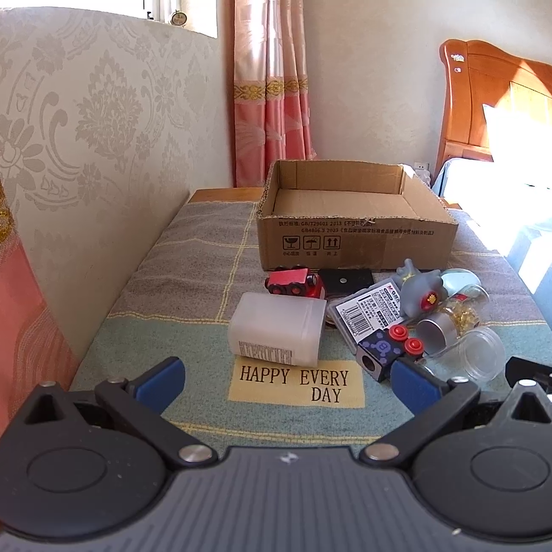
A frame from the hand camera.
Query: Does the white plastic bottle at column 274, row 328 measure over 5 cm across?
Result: yes
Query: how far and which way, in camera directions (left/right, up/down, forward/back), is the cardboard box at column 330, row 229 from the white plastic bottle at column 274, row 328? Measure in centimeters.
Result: right: 6.2 cm / up: 10.3 cm / forward: 8.6 cm
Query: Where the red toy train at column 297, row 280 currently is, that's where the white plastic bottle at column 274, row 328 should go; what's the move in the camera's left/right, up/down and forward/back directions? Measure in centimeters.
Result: right: 2.1 cm / up: 4.2 cm / forward: 3.1 cm
